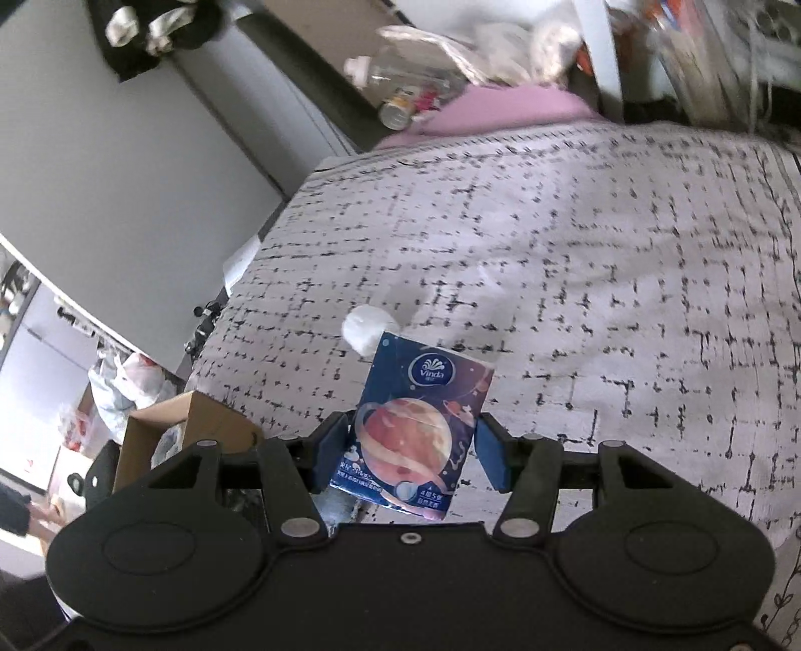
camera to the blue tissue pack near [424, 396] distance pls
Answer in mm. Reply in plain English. The blue tissue pack near [424, 396] sits about 137 millimeters away.
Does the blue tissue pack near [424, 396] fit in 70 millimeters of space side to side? Yes.
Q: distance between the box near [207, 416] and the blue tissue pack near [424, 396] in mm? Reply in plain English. Estimated: 251 millimeters.
